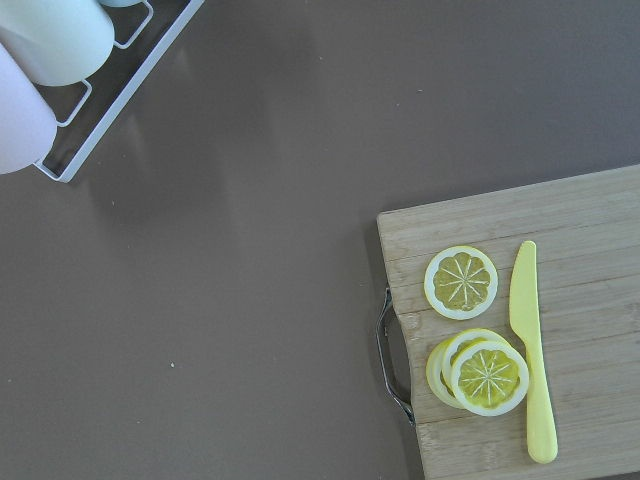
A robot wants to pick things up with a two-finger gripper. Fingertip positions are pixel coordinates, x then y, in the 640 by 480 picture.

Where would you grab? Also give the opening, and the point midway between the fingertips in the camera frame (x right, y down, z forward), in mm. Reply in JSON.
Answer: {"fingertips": [[435, 412], [511, 329]], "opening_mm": 90, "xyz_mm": [121, 102, 370]}

